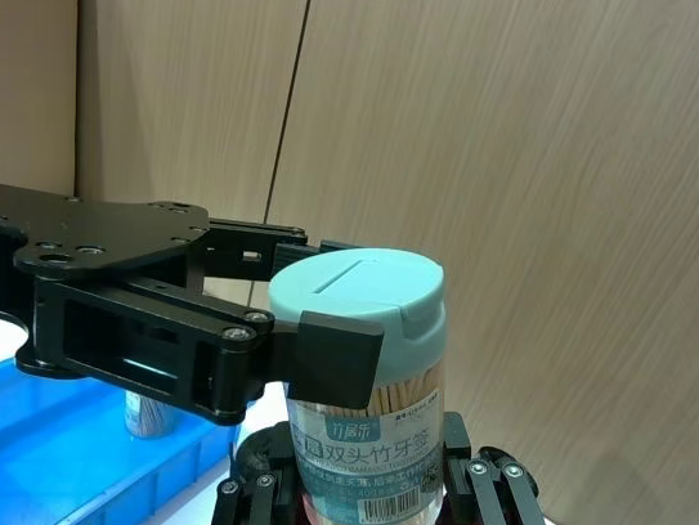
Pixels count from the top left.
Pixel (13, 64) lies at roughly 69.5 cm from the camera.
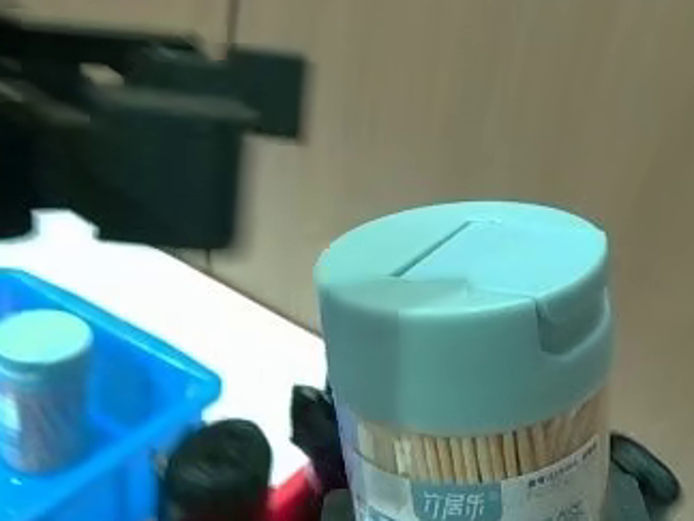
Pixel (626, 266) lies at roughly 49.4 cm from the camera.
